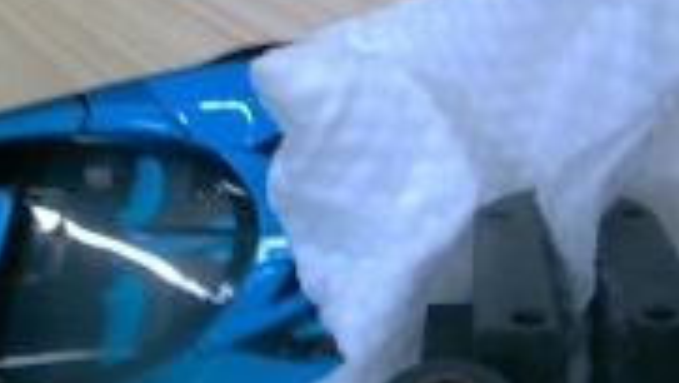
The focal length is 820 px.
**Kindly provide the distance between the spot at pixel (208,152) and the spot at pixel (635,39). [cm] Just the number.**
6.4

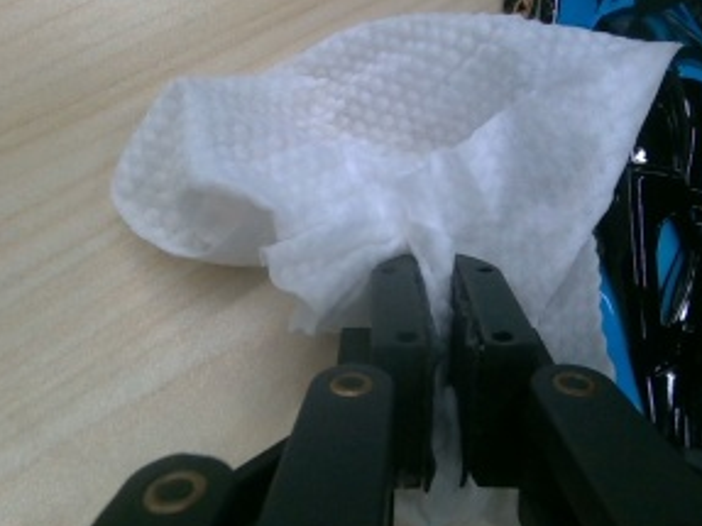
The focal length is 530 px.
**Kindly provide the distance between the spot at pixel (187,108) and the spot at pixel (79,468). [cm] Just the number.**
6.8

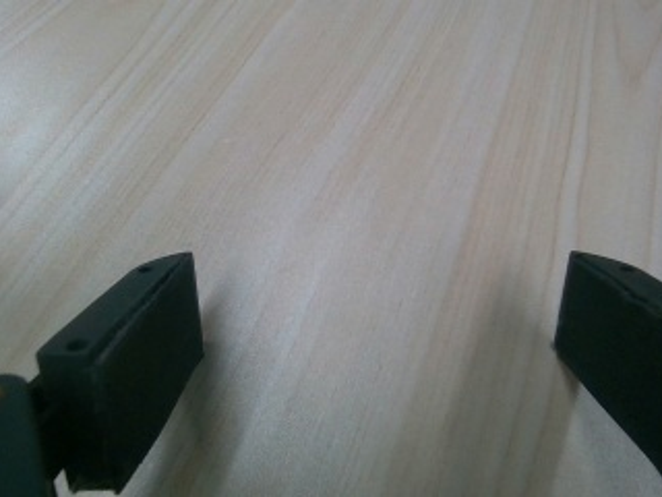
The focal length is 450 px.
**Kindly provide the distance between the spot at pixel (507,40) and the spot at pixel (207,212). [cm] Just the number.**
11.8

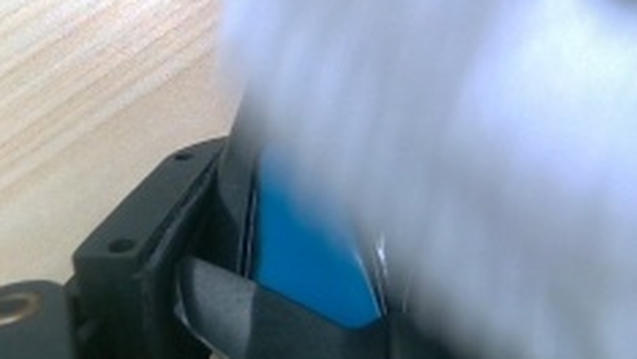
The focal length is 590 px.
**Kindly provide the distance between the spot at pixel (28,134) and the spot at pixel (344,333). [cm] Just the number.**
8.9

